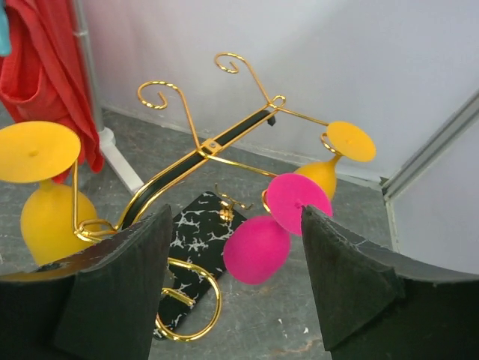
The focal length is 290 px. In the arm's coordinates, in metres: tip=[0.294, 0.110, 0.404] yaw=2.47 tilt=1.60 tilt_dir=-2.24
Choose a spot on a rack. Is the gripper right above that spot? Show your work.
Rack: pixel (188, 160)
Where the gripper would land: (190, 357)
Error right in the picture ~ -0.033 m
Error up in the picture ~ 0.137 m
Picture right, in the arm's axes = (cos(yaw), sin(yaw)) = (cos(2.47), sin(2.47)) = (-0.783, 0.622)
Picture up, in the arm's axes = (-sin(yaw), cos(yaw)) = (-0.622, -0.783)
Move = error right * picture right + error up * picture up = -0.033 * (-0.783, 0.622) + 0.137 * (-0.622, -0.783) = (-0.059, -0.128) m
New position = tip + move = (0.294, 0.110) + (-0.059, -0.128) = (0.235, -0.018) m
Distance to move = sqrt((-0.059)**2 + (-0.128)**2) = 0.141 m
Lined up (within 0.02 m)? 0.141 >= 0.02, so no
